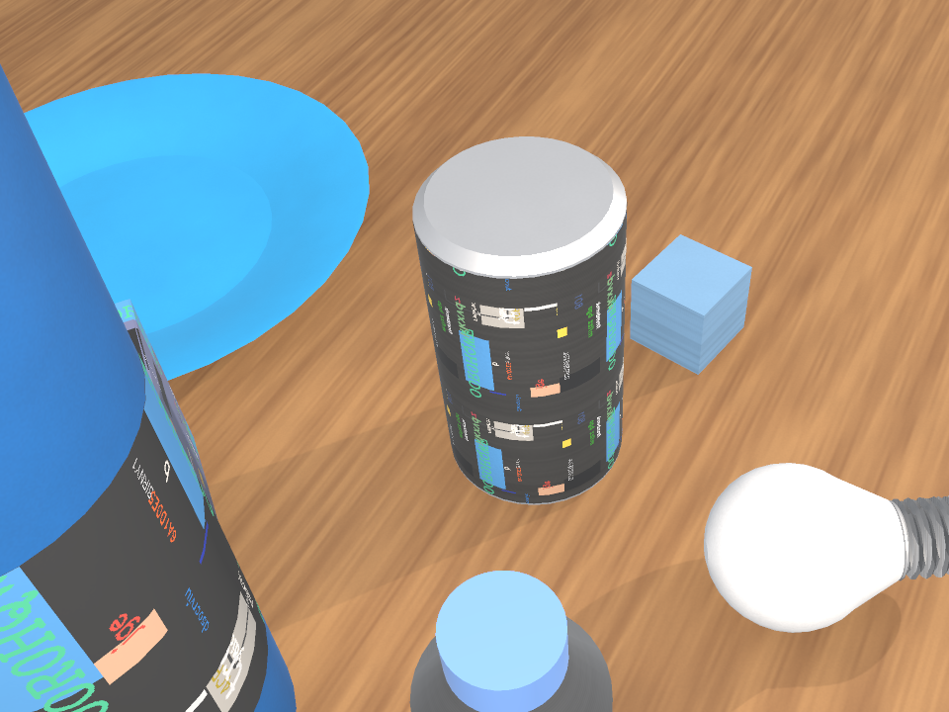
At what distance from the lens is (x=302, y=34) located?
638 mm

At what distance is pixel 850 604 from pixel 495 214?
16.0 centimetres

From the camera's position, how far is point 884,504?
0.327 metres

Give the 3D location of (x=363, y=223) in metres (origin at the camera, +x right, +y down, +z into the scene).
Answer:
(-0.054, -0.064, 0.509)

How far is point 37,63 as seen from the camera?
0.642 m

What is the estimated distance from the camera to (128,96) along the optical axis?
0.573 metres

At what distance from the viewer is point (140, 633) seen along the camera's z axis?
23.9 centimetres

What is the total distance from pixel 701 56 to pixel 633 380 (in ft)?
0.798

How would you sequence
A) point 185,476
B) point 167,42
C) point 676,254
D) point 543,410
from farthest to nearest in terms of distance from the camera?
point 167,42 > point 676,254 > point 543,410 > point 185,476

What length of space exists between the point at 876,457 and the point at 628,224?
0.530 ft

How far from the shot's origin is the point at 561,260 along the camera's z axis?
30.1 centimetres

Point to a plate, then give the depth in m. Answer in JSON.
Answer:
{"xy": [206, 202], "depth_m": 0.525}

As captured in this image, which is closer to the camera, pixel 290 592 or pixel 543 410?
pixel 543 410

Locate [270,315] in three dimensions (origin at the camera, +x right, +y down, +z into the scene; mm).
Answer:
(-86, -17, 442)

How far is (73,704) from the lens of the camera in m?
0.237

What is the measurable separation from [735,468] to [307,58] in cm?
37.0

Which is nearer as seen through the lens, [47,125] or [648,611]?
[648,611]

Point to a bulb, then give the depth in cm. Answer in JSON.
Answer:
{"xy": [817, 545], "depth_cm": 31.0}

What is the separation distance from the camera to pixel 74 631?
0.730 ft
